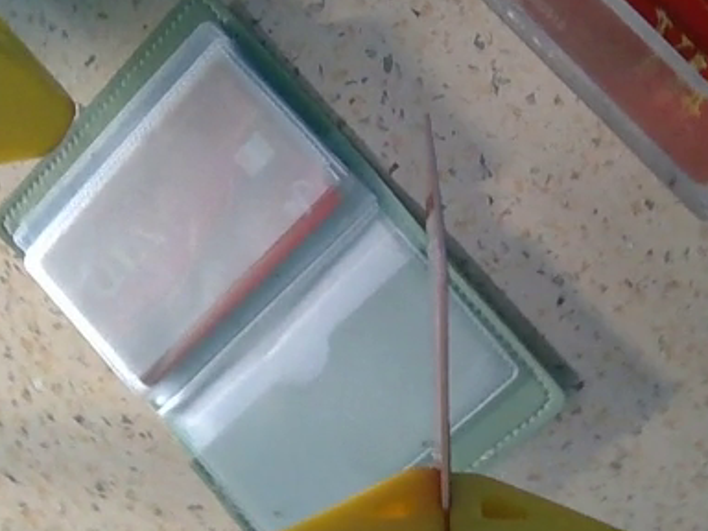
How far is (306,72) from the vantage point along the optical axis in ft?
0.693

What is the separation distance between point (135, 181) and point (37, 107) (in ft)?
0.167

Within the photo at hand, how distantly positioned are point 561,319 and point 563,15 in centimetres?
8.1

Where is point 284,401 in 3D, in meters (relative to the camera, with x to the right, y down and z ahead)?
(-0.020, 0.040, 0.217)

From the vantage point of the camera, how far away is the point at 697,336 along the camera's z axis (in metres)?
0.183

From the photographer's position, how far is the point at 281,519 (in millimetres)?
222

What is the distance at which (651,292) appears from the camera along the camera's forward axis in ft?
0.610

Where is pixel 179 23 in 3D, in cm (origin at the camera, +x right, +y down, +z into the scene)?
(-5.0, -7.1, 21.5)

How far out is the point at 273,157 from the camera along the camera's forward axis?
20.4 centimetres

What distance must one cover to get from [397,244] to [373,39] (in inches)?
2.30

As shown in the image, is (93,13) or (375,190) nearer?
(375,190)

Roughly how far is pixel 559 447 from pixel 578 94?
0.320ft

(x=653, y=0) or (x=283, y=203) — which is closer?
(x=653, y=0)

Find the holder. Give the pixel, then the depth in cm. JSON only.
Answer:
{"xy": [327, 401], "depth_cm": 21.3}

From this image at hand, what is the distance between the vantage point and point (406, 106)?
0.202m

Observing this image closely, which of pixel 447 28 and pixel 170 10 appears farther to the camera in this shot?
pixel 170 10

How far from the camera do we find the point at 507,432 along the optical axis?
198mm

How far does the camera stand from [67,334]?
24.7 cm
